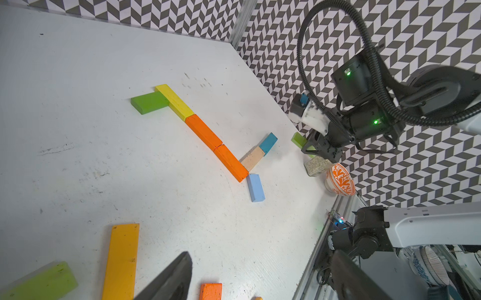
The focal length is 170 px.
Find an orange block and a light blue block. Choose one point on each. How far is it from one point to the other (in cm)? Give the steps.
Orange block: at (194, 122), depth ≈ 37.8 cm
Light blue block: at (258, 197), depth ≈ 37.9 cm
Offset in the image plane ≈ 21.3 cm
Depth offset = 37.9 − 37.8 = 0.1 cm
Total distance = √(offset in the image plane² + depth offset²) = √(21.3² + 0.1²) = 21.3 cm
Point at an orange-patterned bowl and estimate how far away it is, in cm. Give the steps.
Location: (336, 182)
Edges: (328, 169), (350, 195)
Size in pixels = √((350 − 328)² + (195 − 169)²) = 34 px
Actual size ≈ 11.2 cm
Depth = focal length × actual size ÷ size in pixels = 170 × 11.2 ÷ 34 = 56.0 cm
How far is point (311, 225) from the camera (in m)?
0.441
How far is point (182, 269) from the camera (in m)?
0.078
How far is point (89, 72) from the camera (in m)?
0.316
